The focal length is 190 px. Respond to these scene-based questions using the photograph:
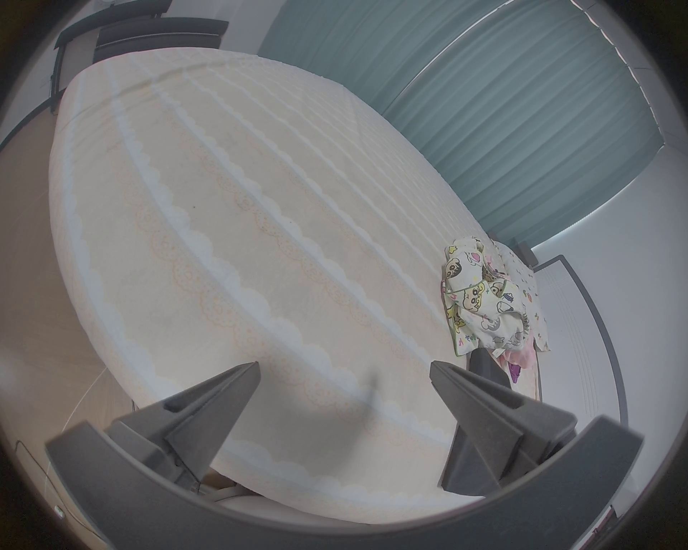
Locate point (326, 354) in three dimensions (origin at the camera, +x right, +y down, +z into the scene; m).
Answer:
(-0.012, 0.058, 0.130)

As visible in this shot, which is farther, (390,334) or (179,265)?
(390,334)

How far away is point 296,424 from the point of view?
96mm

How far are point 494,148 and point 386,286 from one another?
161.5 centimetres

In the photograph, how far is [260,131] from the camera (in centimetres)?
20.3

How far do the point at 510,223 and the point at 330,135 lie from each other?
5.693 feet

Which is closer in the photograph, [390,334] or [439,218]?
[390,334]

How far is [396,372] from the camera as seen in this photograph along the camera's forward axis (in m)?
0.160

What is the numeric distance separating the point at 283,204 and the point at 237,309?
0.364ft

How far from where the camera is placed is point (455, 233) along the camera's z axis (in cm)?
49.9

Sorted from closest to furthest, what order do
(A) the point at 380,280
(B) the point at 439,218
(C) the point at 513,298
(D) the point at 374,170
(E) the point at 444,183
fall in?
(A) the point at 380,280, (C) the point at 513,298, (D) the point at 374,170, (B) the point at 439,218, (E) the point at 444,183

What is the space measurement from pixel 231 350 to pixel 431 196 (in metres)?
0.632

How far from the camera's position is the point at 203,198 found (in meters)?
0.123

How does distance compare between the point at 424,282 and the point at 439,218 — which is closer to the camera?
the point at 424,282

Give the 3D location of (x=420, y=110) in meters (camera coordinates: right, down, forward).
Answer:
(0.584, -1.235, 1.039)

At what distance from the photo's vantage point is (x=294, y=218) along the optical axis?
172mm

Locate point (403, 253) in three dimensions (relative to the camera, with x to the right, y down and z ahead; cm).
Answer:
(8.8, -3.2, 26.0)

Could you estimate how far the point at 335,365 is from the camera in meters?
0.131

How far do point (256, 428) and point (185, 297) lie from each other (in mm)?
89

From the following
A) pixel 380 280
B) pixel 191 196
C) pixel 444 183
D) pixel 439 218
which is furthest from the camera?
pixel 444 183

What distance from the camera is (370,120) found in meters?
0.637

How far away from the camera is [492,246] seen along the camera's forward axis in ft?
3.150

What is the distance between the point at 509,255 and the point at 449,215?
779 mm
